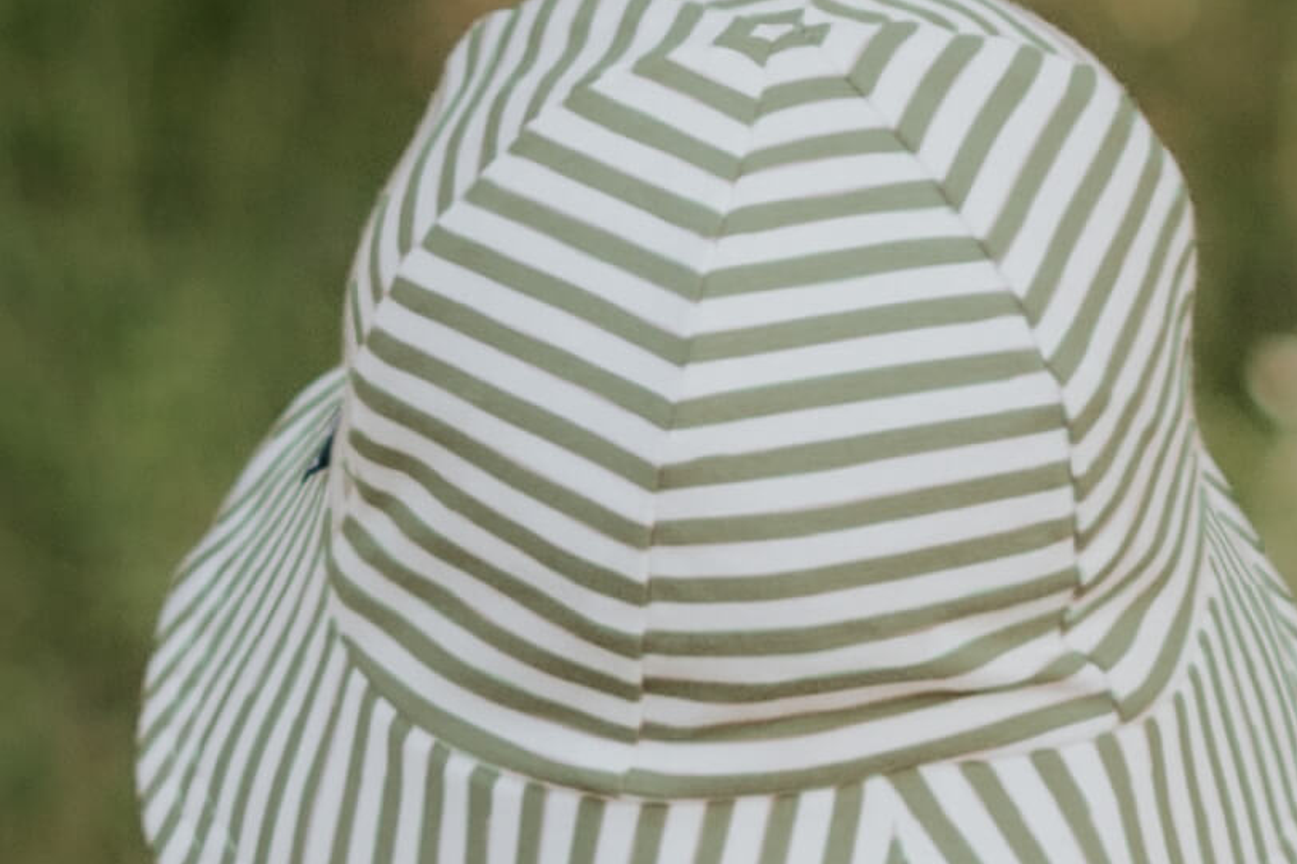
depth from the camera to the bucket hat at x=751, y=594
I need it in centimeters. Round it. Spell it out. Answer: sixty-one centimetres
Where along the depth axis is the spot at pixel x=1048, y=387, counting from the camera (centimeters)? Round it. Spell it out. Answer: sixty-two centimetres
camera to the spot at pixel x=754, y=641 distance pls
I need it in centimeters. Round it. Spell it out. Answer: sixty-two centimetres
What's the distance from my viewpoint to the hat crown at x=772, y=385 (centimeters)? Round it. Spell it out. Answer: sixty-one centimetres
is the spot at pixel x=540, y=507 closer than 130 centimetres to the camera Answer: yes
